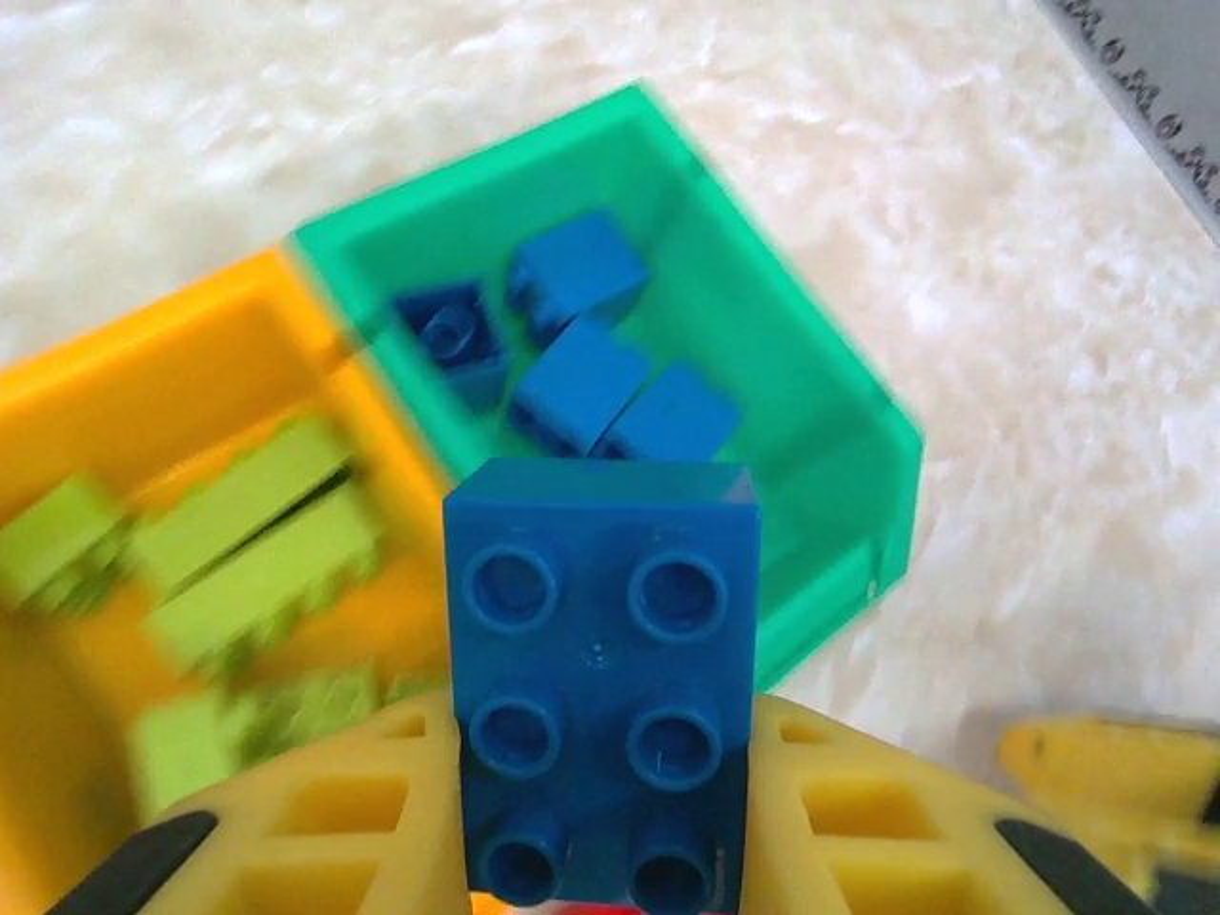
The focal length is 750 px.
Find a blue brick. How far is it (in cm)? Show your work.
Pixel: (603, 576)
Endpoints: (455, 682), (752, 690)
Size in pixels = √((752 - 455)² + (690 - 682)²) = 297 px
True size ≈ 3.1 cm
Distance from the camera = focal length · true size / size in pixels = 750 · 3.1 / 297 = 7.8 cm
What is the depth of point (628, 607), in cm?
7.6
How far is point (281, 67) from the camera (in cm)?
29.5
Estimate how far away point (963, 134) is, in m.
0.37
